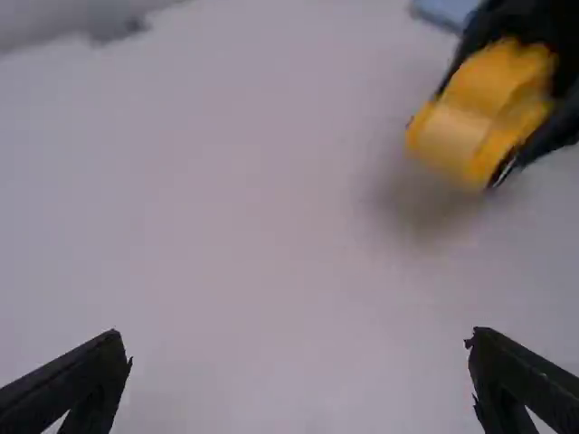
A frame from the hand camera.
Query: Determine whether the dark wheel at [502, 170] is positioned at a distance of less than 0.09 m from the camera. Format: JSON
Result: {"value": false}
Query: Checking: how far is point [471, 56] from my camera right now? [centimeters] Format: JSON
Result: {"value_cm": 21}
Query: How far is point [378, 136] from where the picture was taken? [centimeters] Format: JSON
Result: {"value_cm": 31}
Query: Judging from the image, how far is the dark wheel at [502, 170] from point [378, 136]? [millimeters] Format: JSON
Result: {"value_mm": 135}
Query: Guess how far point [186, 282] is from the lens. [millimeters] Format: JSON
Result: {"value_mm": 202}
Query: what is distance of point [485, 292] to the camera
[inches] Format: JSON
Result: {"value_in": 9}
